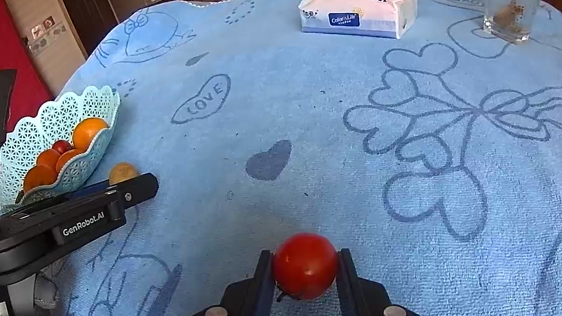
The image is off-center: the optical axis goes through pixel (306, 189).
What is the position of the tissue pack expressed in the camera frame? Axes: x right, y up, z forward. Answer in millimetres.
(66, 185, 266)

